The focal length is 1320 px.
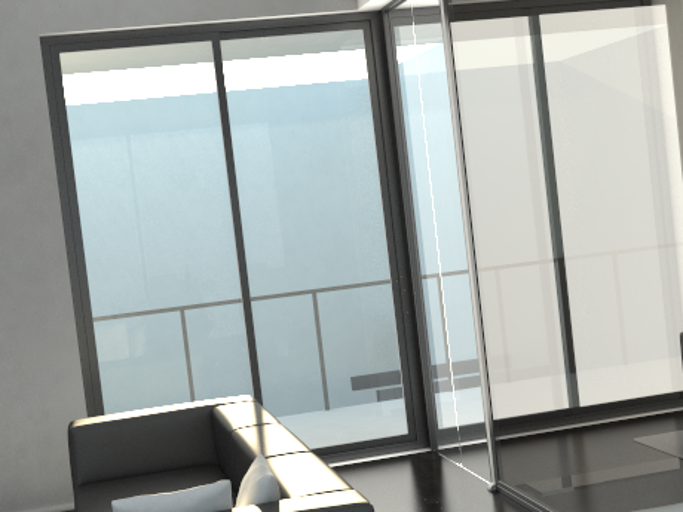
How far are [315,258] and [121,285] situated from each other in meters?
1.17

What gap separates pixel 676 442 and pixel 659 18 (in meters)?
1.49

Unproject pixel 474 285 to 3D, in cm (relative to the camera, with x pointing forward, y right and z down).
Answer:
(675, 68, 15)

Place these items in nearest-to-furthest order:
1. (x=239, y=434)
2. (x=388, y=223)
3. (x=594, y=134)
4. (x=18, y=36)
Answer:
1. (x=594, y=134)
2. (x=239, y=434)
3. (x=18, y=36)
4. (x=388, y=223)

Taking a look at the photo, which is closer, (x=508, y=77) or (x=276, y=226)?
(x=508, y=77)

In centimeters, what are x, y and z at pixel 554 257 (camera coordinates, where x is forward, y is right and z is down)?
(559, 91, 1)

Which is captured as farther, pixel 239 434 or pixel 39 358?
pixel 39 358

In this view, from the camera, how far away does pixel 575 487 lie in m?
5.67

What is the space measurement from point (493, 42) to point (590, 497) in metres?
2.10

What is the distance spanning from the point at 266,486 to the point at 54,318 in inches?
144

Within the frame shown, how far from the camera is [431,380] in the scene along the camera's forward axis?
7880 mm

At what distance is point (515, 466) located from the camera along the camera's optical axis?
645cm

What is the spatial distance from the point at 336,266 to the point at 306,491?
12.5 feet

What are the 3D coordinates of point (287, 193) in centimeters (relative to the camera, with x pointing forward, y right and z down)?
(795, -32, -37)

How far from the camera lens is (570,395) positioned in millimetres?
5594

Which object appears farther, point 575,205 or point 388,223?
point 388,223

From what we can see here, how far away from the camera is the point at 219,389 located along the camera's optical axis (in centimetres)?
786

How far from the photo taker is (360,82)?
8.02 meters

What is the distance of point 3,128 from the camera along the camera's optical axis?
24.6 ft

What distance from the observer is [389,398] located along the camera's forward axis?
8.10 metres

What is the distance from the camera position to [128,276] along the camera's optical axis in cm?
774

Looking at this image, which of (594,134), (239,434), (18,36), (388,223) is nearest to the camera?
(594,134)

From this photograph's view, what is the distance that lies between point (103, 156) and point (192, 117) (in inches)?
22.2
